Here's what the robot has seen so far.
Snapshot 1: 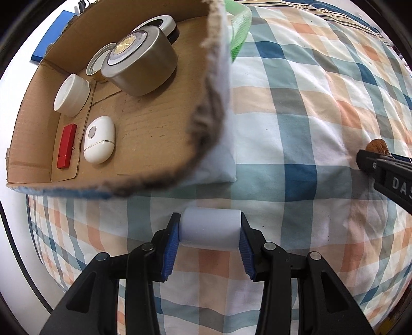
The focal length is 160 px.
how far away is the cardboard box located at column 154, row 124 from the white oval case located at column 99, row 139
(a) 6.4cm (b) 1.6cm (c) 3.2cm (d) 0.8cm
a
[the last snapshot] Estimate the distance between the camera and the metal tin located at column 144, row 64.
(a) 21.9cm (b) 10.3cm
b
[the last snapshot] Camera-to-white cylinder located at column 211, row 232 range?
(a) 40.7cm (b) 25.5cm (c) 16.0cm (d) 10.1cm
d
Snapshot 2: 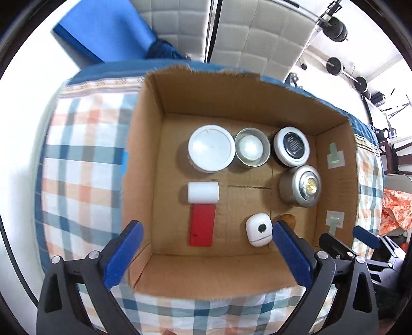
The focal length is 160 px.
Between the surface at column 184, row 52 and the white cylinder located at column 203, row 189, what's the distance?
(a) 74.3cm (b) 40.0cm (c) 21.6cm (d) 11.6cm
a
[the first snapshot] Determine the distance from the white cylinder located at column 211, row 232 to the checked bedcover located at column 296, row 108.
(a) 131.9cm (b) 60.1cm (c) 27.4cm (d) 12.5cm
d
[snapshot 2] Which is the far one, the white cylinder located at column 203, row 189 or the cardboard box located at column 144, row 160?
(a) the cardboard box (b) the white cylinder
b
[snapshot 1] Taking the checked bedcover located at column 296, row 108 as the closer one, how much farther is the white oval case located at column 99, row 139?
2.1cm.
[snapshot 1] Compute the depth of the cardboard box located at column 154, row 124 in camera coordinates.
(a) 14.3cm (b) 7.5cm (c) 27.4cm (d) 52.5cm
a
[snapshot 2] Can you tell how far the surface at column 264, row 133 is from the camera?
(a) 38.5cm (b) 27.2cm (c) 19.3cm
b
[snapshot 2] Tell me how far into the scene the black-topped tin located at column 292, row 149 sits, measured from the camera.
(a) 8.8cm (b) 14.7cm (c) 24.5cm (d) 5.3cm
c
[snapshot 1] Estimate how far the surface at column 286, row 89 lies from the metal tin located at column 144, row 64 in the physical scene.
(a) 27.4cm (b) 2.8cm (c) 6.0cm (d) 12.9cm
d
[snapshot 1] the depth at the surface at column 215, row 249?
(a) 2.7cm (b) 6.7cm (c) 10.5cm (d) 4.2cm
c
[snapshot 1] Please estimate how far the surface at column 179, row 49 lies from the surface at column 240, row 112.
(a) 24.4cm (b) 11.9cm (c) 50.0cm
b
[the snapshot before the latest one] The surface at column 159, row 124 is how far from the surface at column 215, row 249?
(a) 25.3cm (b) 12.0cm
b
